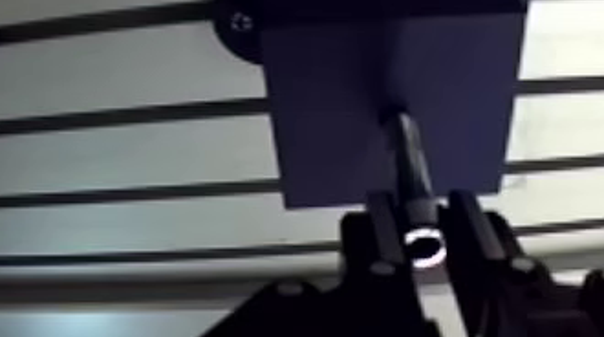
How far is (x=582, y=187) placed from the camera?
1.116 ft

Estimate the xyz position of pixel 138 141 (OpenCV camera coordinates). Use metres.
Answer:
(-0.074, -0.012, 0.313)

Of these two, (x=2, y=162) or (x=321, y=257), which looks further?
(x=321, y=257)

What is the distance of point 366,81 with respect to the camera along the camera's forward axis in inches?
7.84

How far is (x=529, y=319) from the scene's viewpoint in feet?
0.373

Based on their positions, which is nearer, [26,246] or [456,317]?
[26,246]

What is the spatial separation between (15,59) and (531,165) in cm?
24.3

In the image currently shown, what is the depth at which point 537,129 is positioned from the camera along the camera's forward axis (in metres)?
0.310

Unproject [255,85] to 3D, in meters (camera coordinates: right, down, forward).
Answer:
(-0.019, -0.035, 0.291)

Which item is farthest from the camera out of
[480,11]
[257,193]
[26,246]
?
[26,246]

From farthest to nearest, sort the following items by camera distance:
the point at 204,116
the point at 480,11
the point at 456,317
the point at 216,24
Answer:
1. the point at 456,317
2. the point at 204,116
3. the point at 216,24
4. the point at 480,11

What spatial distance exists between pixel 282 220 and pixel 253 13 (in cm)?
13.2

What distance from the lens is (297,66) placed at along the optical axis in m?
0.195

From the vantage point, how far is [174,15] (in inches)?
10.66

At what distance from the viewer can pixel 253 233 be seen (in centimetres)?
35.8

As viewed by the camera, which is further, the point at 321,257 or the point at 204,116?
the point at 321,257

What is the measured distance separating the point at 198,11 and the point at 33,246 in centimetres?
17.8

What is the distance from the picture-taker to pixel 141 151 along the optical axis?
12.46 inches

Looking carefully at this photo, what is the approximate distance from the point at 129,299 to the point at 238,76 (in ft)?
0.552

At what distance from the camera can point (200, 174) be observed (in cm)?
32.8

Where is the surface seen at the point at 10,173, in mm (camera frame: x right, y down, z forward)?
(-144, 3, 326)

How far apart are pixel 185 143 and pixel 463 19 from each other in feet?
0.535
